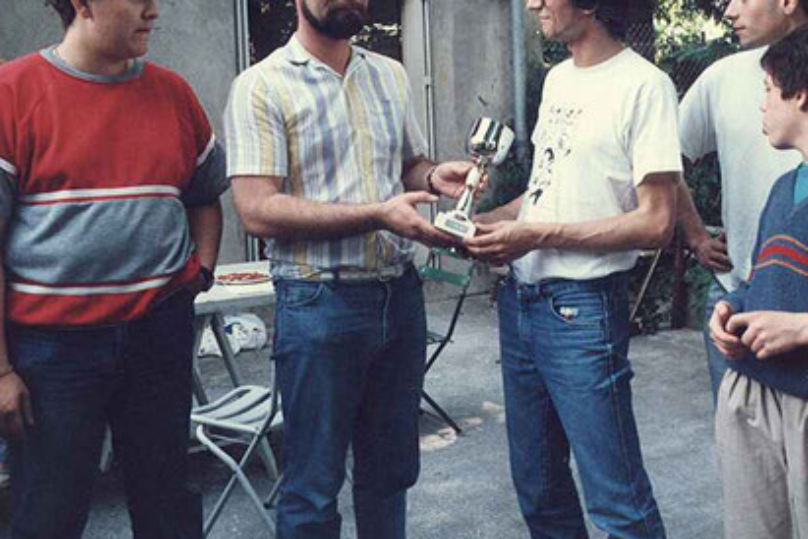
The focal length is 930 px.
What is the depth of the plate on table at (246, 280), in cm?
479.3
